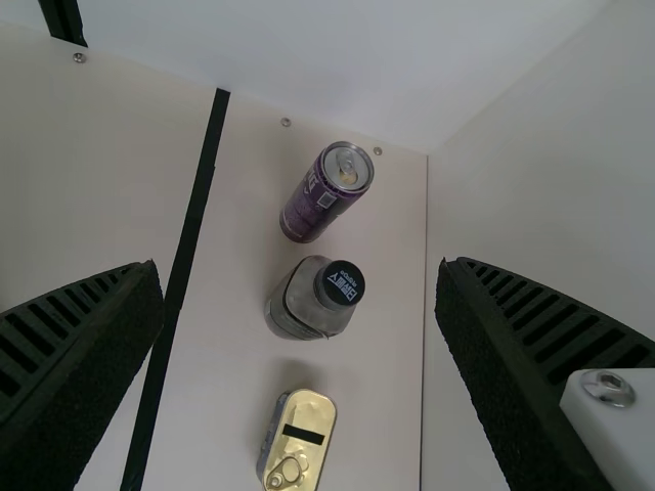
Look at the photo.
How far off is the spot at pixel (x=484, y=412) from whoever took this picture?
83 millimeters

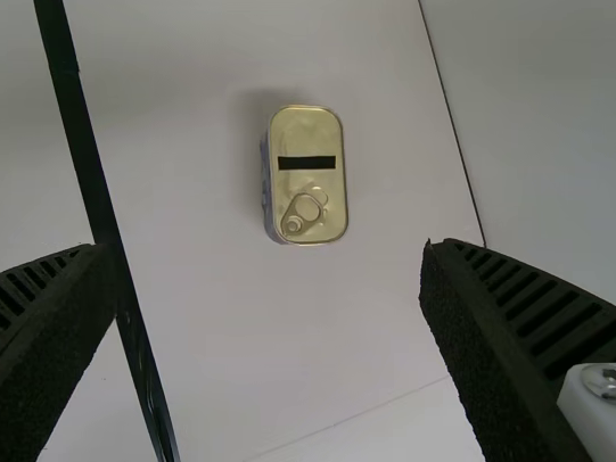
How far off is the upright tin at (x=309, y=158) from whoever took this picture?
321 millimeters

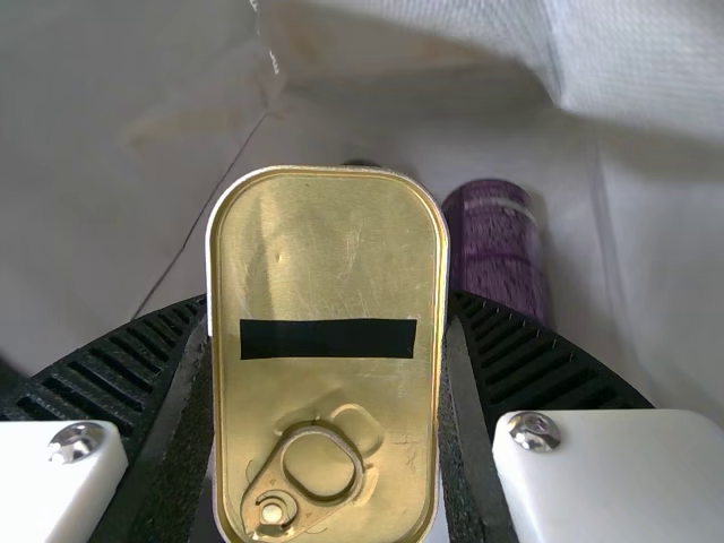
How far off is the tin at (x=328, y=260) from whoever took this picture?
101 millimeters

